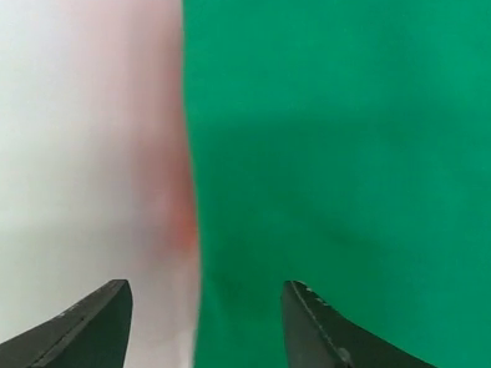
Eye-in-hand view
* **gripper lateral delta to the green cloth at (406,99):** Right 0.072 m.
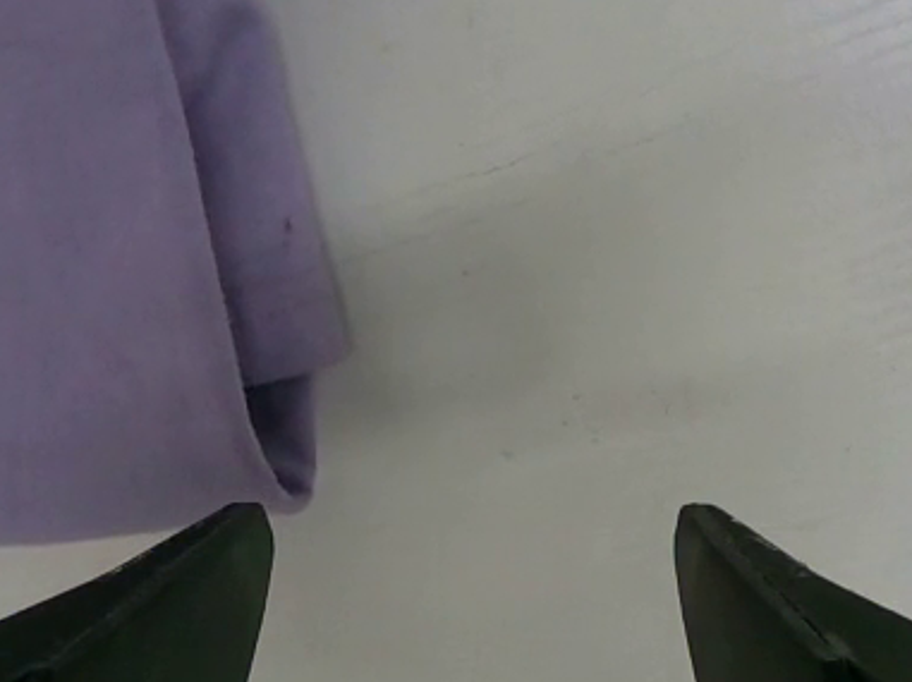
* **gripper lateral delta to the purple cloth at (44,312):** Left 0.088 m.
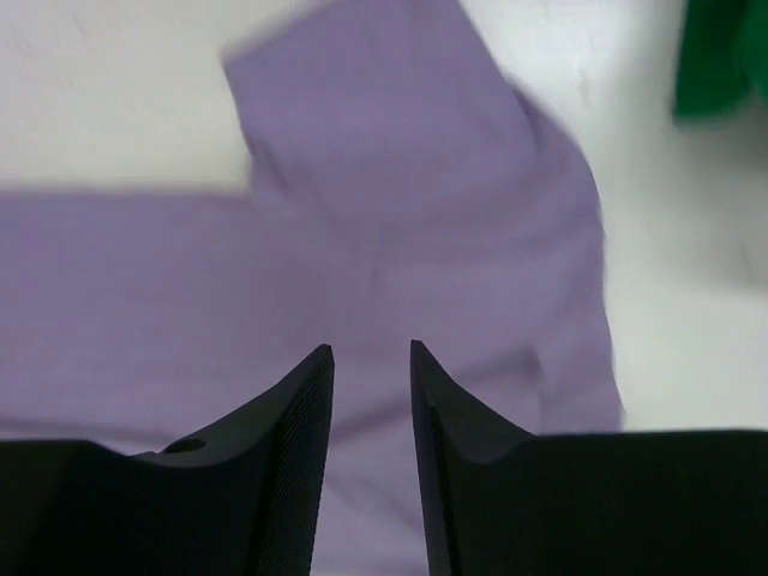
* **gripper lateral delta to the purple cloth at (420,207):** Right 0.028 m.
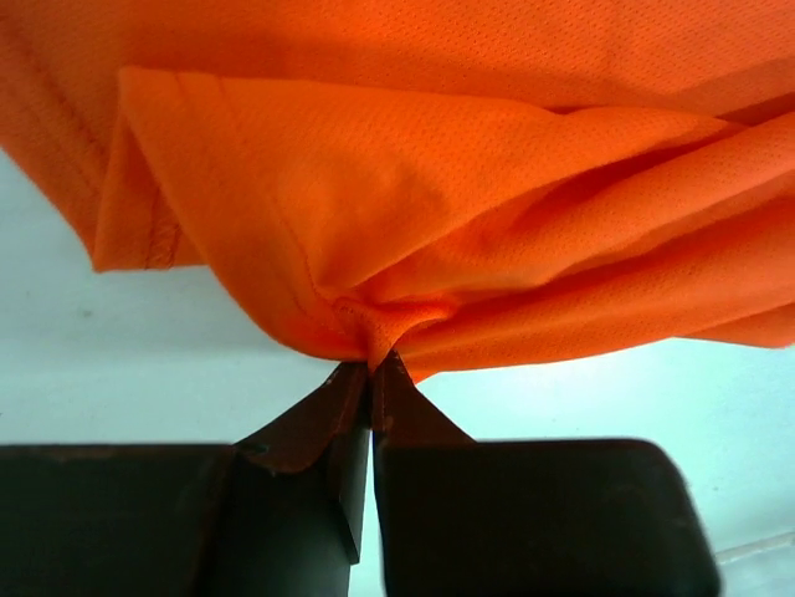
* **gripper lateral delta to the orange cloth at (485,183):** Right 0.029 m.
